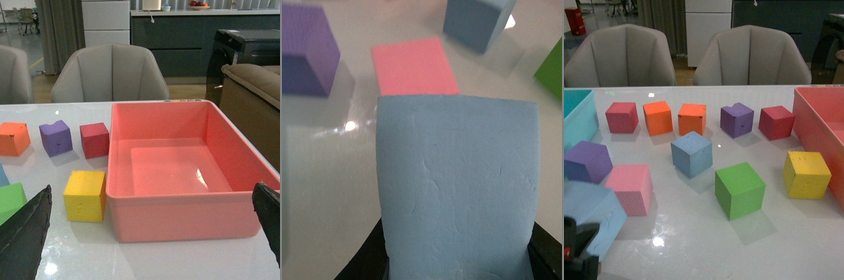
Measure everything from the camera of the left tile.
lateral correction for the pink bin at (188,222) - 87 mm right.
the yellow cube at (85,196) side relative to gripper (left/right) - Left.
